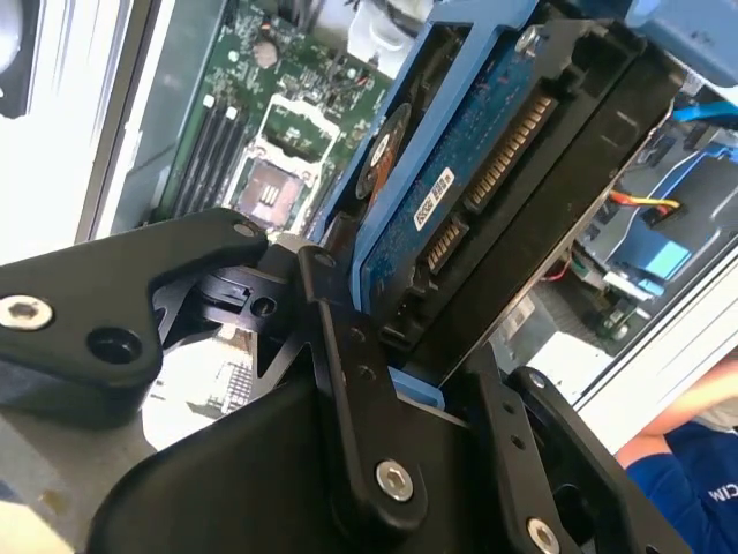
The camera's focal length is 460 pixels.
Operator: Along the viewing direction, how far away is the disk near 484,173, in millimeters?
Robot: 94 mm
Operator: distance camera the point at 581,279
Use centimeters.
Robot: 40.5 cm
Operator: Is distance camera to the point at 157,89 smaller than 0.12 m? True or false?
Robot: false
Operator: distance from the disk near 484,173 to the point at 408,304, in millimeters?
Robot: 33 mm
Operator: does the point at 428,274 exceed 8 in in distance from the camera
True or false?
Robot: false
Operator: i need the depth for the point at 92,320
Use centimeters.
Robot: 6.8 cm
